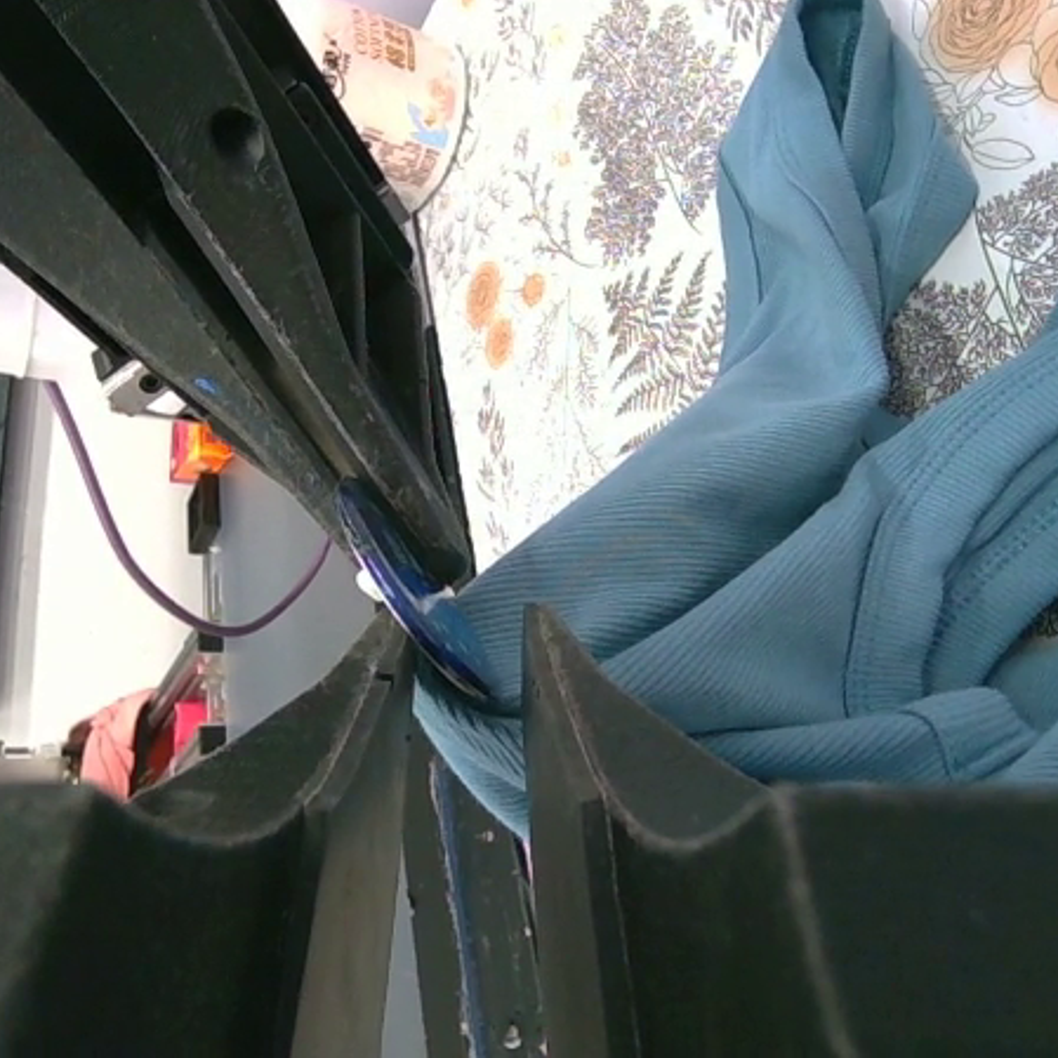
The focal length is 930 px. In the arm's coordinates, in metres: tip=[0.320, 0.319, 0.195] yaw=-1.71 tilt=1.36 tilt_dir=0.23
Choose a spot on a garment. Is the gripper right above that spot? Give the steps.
Garment: at (809, 576)
Where the gripper would land: (1037, 669)
Gap right in the image: about -0.008 m
Gap up in the image: about 0.018 m
Image right, in the arm's axes = (cos(yaw), sin(yaw)) = (cos(-1.71), sin(-1.71)) = (-0.139, -0.990)
Image up, in the arm's axes = (-sin(yaw), cos(yaw)) = (0.990, -0.139)
Move = gap right * image right + gap up * image up = -0.008 * (-0.139, -0.990) + 0.018 * (0.990, -0.139) = (0.019, 0.005) m
New position = tip + move = (0.320, 0.319) + (0.019, 0.005) = (0.339, 0.324) m
Distance to move = sqrt(0.019^2 + 0.005^2) = 0.01965 m
Lined up (within 0.02 m)? 0.01965 < 0.02, so yes
